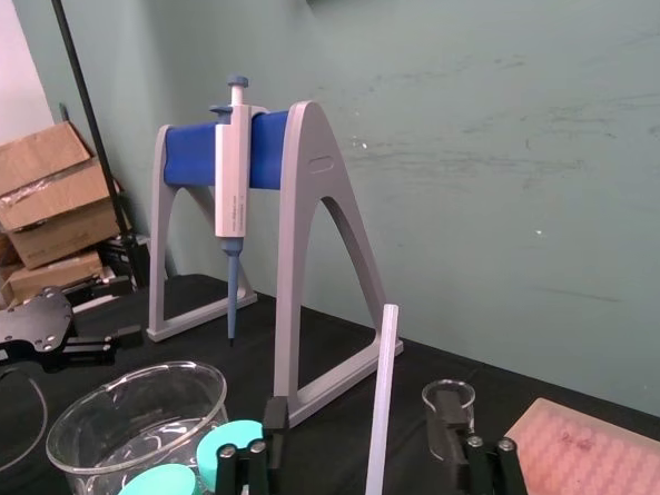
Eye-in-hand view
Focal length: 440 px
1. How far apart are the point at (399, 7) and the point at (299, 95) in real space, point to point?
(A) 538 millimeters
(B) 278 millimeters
B
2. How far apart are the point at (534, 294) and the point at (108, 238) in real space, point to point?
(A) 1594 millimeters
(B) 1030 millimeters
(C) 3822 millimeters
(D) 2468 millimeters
A
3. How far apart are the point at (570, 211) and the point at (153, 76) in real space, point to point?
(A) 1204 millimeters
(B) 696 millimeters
A
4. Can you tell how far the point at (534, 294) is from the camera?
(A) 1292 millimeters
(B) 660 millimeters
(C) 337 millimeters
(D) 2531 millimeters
B
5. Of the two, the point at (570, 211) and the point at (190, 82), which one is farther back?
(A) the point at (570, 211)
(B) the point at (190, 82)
B
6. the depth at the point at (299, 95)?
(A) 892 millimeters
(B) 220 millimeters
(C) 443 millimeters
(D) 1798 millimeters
A
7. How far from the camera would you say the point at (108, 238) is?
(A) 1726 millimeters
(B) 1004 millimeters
A
